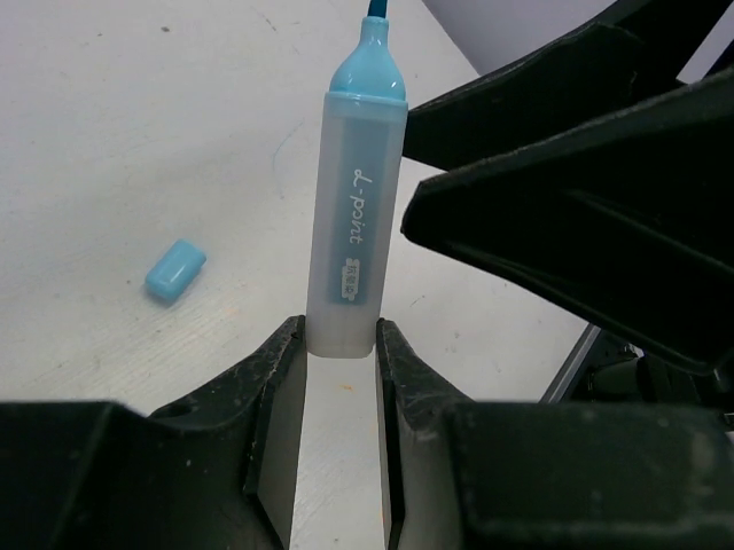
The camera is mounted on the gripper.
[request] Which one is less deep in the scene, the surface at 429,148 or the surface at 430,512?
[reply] The surface at 430,512
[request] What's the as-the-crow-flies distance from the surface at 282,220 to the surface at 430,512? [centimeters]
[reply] About 34.2cm
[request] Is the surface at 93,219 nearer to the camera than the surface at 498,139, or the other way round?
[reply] The surface at 498,139
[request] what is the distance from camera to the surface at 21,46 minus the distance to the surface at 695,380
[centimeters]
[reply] About -5.1cm
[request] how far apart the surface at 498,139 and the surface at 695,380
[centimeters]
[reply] About 35.1cm
